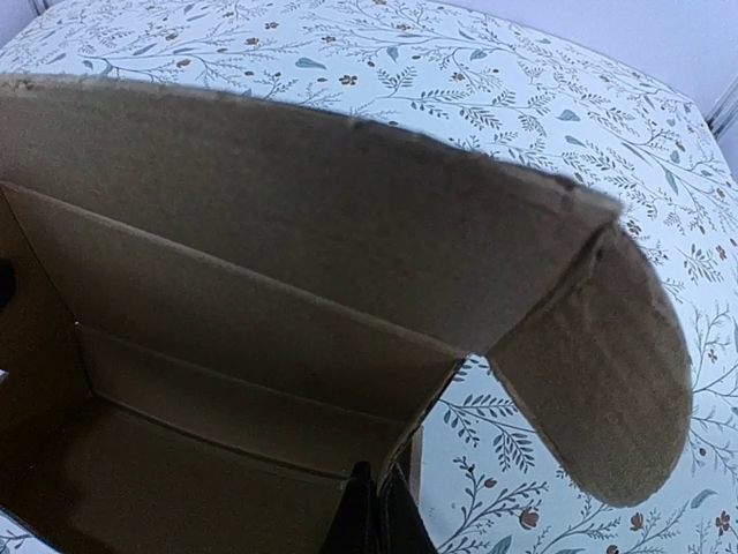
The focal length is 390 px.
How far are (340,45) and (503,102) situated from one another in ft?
0.561

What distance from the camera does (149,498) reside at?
145 millimetres

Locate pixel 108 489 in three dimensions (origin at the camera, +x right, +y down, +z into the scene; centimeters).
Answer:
(-12.7, 10.4, 14.1)

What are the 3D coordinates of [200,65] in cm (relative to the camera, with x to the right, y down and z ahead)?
(-16.8, -20.5, 32.4)

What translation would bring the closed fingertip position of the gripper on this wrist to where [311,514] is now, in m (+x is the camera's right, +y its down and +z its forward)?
(-0.028, 0.058, 0.065)

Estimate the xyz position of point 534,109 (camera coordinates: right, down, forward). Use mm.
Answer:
(157, -158, 332)

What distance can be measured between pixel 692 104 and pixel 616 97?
20.6 centimetres

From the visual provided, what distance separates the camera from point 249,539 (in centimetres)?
14.7

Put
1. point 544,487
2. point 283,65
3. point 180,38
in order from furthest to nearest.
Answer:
point 180,38
point 283,65
point 544,487

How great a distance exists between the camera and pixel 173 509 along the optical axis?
0.477 ft

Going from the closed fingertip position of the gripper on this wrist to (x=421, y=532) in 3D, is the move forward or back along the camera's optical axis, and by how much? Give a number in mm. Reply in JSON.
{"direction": "back", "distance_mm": 30}

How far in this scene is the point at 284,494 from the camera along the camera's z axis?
0.528 ft

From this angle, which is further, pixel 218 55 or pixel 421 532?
pixel 218 55

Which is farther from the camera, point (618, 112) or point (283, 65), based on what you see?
point (618, 112)

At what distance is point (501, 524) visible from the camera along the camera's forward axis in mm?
172

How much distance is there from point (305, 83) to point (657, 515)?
0.428 m

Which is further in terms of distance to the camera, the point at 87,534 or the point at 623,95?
the point at 623,95

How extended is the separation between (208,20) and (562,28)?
458 mm

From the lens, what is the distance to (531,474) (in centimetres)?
18.6

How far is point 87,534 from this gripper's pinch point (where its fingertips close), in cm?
16.0

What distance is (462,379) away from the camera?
0.209 meters

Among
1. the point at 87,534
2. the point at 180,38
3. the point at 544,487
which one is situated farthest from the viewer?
the point at 180,38

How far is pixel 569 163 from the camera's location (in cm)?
30.1

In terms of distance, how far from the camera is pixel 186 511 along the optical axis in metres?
0.146

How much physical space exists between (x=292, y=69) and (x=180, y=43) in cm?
15.2

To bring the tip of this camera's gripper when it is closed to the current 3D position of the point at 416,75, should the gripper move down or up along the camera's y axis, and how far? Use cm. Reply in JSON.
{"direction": "up", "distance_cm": 23.9}
